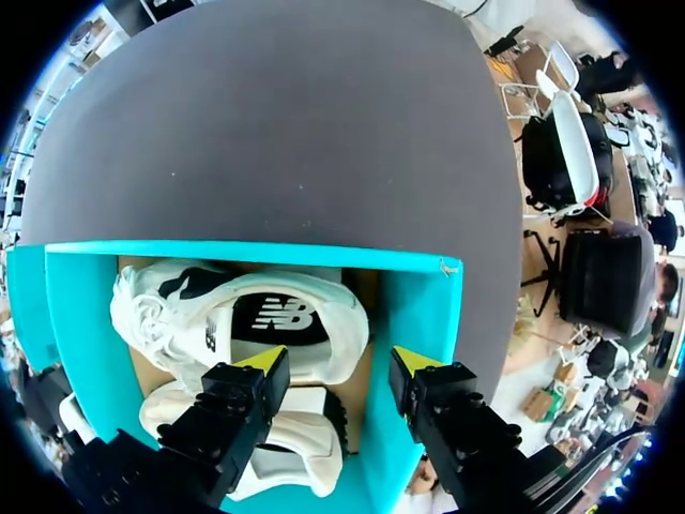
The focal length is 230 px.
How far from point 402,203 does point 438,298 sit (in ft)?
0.502

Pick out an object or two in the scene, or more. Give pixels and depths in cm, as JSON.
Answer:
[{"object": "logo shoe", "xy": [258, 315], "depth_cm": 18.6}, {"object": "box wall", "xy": [423, 311], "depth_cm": 13.3}]

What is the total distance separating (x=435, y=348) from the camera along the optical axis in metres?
0.114

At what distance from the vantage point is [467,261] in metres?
0.253

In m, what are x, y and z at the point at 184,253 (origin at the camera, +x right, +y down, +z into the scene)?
(-0.075, -0.004, 0.090)

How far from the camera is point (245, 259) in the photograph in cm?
9.4

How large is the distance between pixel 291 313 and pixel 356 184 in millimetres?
149

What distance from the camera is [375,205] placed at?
0.783 feet

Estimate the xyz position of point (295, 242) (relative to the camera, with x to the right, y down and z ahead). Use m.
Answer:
(-0.046, -0.021, 0.232)

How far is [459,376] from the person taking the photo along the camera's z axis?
70mm

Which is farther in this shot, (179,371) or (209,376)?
(179,371)

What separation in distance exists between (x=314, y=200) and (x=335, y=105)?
0.420 feet

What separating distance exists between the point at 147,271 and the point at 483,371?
45.2 centimetres

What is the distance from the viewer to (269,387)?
8.3 centimetres

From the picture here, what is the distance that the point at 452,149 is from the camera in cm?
24.5

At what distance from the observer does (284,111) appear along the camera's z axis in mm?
223

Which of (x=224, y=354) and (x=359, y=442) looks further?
(x=359, y=442)

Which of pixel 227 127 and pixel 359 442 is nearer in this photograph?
pixel 227 127
